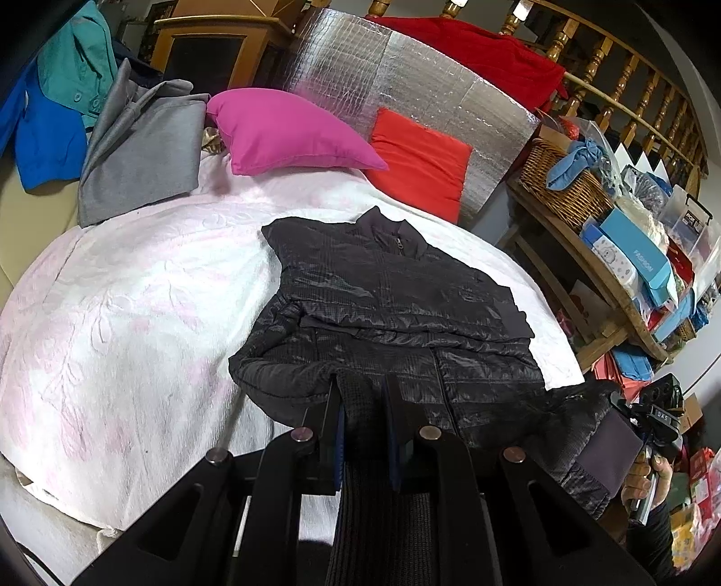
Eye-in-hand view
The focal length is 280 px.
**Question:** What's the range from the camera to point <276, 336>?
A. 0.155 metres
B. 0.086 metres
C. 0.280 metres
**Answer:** C

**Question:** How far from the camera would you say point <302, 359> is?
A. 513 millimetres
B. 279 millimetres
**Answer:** B

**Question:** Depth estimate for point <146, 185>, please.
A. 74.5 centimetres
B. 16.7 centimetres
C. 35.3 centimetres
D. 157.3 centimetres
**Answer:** C

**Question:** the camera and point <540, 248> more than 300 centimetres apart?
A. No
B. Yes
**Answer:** A

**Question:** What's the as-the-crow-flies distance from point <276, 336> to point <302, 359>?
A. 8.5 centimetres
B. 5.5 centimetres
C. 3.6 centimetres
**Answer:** C

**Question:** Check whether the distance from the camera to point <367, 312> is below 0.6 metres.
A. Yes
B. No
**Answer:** A

